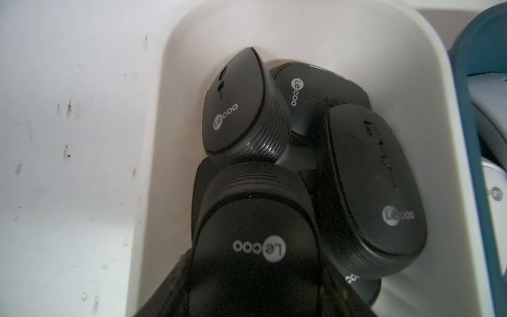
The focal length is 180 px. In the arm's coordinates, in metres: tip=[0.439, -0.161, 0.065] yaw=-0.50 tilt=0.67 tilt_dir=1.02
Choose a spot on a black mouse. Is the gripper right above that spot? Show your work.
Black mouse: pixel (255, 219)
Where the gripper would land: (252, 255)
Gap right in the image: about 0.001 m
Gap up in the image: about 0.021 m
Image right, in the arm's axes = (cos(yaw), sin(yaw)) = (cos(-0.50), sin(-0.50)) = (0.878, -0.479)
Image up, in the arm's axes = (-sin(yaw), cos(yaw)) = (0.479, 0.878)
Move = gap right * image right + gap up * image up = 0.001 * (0.878, -0.479) + 0.021 * (0.479, 0.878) = (0.011, 0.018) m
Target = tip + move = (0.439, -0.161) + (0.011, 0.018) = (0.450, -0.143) m
Distance to move = sqrt(0.011^2 + 0.018^2) = 0.021 m
Lined up (within 0.02 m)? 0.021 >= 0.02, so no
